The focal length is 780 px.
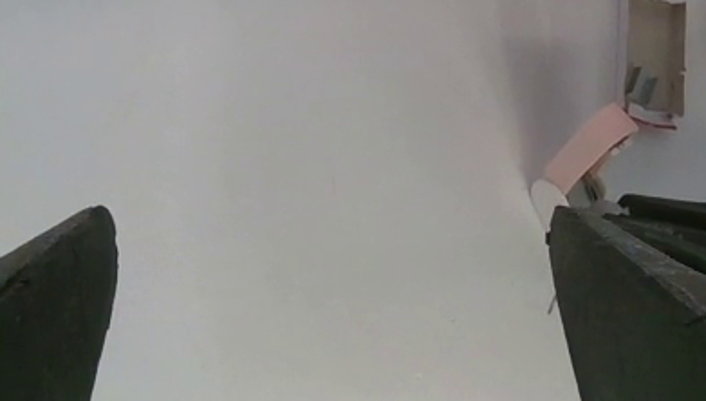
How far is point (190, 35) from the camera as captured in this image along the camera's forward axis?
335mm

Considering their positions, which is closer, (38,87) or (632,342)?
(632,342)

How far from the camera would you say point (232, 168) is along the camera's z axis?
1.122 ft

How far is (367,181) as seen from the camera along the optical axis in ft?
1.201

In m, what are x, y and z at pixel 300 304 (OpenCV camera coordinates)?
(-0.024, 0.046, 0.353)

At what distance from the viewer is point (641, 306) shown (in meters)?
0.106

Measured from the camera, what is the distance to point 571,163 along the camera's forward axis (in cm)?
35.0

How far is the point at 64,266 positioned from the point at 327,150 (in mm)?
242

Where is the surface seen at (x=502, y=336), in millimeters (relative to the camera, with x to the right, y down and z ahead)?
(74, 66, 391)

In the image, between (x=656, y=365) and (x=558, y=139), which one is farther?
(x=558, y=139)

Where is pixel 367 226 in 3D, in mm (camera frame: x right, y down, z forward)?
(7, 12, 366)

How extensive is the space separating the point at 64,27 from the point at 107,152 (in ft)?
0.179

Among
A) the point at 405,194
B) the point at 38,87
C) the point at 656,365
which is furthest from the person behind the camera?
the point at 405,194

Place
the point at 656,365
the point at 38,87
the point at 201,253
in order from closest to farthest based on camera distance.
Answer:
the point at 656,365 → the point at 38,87 → the point at 201,253

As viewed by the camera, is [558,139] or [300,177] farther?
[558,139]

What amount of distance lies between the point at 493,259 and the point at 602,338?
0.269 meters

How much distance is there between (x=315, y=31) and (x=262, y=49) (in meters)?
0.027

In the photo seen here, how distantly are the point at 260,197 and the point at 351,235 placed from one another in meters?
0.046

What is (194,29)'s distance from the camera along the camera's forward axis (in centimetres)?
33.6

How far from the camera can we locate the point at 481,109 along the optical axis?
0.389 m

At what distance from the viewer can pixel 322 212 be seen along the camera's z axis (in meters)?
0.358

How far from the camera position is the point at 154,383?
329 mm

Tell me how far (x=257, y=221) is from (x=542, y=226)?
5.84 inches
